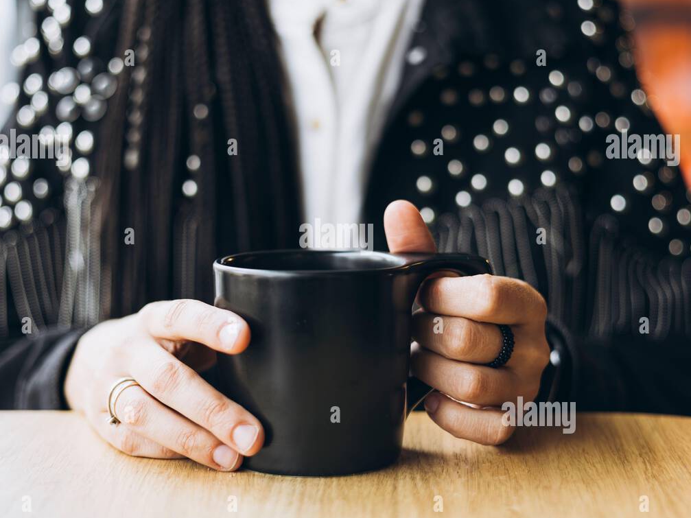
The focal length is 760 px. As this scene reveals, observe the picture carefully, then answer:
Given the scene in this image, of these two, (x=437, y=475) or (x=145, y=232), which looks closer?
(x=437, y=475)

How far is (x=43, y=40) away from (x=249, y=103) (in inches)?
14.0

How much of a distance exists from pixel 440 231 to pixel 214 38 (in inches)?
16.1

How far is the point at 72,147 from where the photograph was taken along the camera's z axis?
1076 millimetres

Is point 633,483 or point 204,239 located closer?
point 633,483

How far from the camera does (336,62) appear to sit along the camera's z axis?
108 centimetres

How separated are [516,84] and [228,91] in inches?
15.7

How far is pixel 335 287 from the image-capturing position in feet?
1.43

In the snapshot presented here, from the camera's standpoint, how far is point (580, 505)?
0.44 m

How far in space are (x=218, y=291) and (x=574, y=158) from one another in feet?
2.40

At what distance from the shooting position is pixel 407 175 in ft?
3.45

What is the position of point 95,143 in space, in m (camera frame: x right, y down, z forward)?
(-0.35, -0.16, 1.07)

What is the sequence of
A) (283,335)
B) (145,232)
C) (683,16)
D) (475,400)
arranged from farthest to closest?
(683,16), (145,232), (475,400), (283,335)

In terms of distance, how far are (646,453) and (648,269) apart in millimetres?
591

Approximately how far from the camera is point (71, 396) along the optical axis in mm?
725

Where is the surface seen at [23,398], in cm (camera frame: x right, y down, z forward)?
(-34, 15, 80)

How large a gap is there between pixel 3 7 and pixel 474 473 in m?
1.80

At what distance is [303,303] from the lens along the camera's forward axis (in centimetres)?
44

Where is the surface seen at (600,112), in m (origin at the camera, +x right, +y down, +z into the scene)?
(0.37, -0.21, 1.11)

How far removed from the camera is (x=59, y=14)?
1.11 meters

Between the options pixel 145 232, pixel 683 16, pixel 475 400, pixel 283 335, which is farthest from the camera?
pixel 683 16

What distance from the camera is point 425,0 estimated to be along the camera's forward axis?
107cm

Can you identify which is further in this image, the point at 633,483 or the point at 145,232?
the point at 145,232
